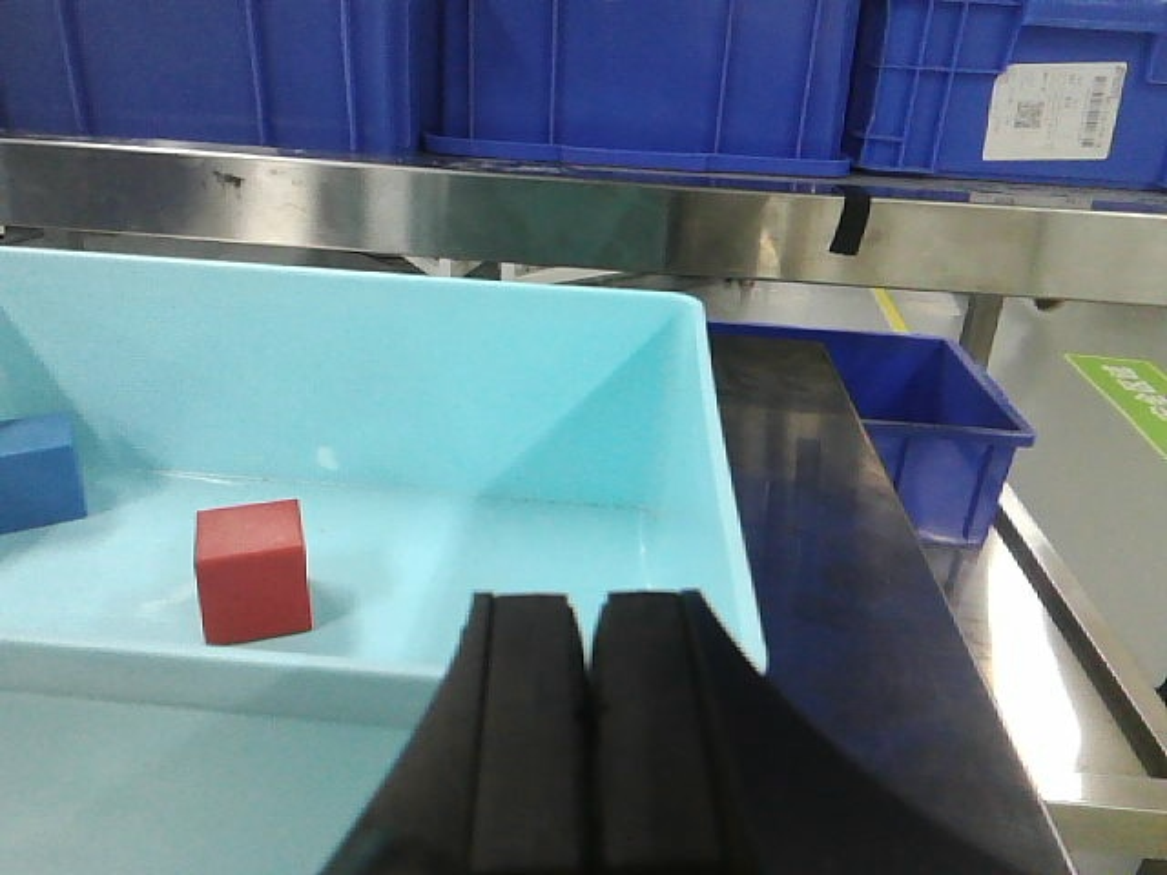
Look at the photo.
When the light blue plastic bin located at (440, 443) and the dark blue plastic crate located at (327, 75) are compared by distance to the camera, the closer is the light blue plastic bin.
